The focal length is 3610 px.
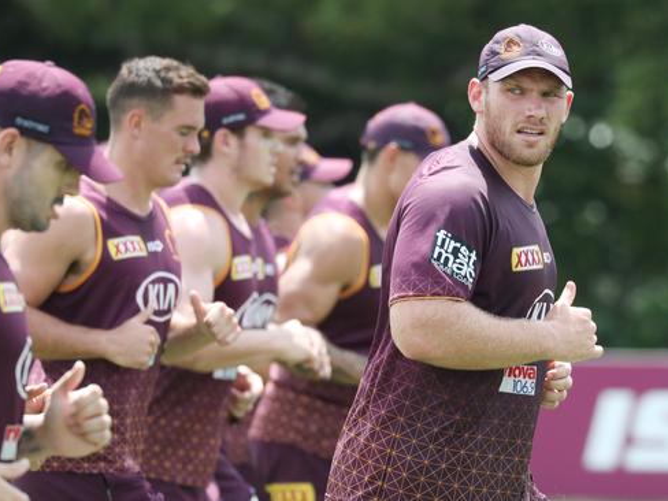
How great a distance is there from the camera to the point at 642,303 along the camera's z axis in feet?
137

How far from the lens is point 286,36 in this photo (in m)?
43.4

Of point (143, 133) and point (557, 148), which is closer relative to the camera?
point (143, 133)

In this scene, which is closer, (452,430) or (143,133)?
(452,430)

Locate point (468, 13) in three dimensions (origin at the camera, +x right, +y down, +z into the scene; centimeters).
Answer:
(156, -275, 4180)

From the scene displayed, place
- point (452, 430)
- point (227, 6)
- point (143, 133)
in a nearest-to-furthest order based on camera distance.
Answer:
point (452, 430)
point (143, 133)
point (227, 6)

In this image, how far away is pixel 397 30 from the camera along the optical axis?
41353 millimetres

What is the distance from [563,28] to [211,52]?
4.48m

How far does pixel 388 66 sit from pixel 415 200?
105 feet

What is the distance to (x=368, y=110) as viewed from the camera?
147 feet

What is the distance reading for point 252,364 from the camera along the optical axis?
15.4 metres

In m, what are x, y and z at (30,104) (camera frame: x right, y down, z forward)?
(-0.86, -0.41, 10.23)

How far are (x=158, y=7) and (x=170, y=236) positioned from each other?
26901mm

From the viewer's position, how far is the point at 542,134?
11648mm

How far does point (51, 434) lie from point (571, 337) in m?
1.71

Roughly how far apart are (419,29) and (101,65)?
17.3ft

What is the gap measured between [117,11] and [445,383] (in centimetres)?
2997

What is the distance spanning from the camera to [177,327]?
14.3 meters

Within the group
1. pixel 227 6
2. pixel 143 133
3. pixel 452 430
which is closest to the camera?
pixel 452 430

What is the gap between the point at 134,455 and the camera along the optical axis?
13.9 m

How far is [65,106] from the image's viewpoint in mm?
10352

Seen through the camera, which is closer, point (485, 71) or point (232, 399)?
point (485, 71)

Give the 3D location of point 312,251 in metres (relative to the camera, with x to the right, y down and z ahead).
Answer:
(-0.10, 0.00, 17.52)
